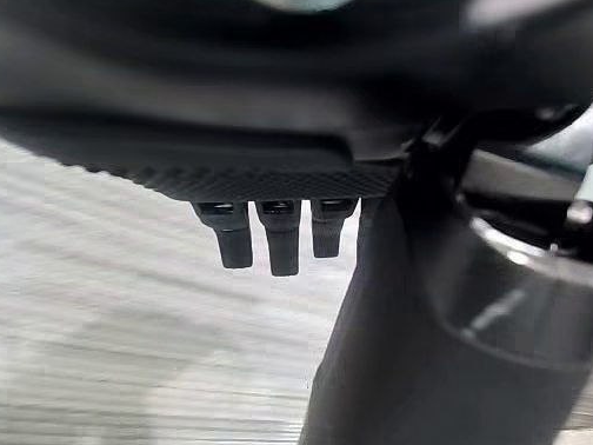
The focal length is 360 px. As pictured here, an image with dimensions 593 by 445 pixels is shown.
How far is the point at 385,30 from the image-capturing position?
0.153 ft

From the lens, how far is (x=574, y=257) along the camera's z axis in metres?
0.060

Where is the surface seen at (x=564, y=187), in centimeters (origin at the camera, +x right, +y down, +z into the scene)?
(4.7, -0.6, 6.0)

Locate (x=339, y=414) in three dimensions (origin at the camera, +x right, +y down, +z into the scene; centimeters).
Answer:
(1.1, 4.7, 8.5)

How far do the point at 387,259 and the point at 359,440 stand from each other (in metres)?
0.044

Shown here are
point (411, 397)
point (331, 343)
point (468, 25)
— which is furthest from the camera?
point (331, 343)

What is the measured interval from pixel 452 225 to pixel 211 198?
5.9 cm

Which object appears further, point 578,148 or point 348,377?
point 348,377

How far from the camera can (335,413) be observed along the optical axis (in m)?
0.086

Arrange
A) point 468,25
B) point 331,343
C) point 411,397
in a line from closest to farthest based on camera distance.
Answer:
point 468,25 < point 411,397 < point 331,343

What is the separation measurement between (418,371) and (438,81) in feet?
0.170

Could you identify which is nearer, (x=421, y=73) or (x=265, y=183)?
(x=421, y=73)

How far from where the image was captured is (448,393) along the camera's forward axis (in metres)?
0.064

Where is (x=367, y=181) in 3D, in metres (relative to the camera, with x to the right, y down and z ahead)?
(0.017, -0.009, 0.082)

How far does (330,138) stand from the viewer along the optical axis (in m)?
0.062

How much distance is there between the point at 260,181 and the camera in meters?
0.082

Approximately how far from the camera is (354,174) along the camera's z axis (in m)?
0.078

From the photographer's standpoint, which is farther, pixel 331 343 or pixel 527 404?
pixel 331 343

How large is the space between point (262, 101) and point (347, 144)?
17 mm

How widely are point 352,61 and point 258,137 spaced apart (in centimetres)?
2.0

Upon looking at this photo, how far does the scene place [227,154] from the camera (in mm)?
66

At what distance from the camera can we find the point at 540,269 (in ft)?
0.177
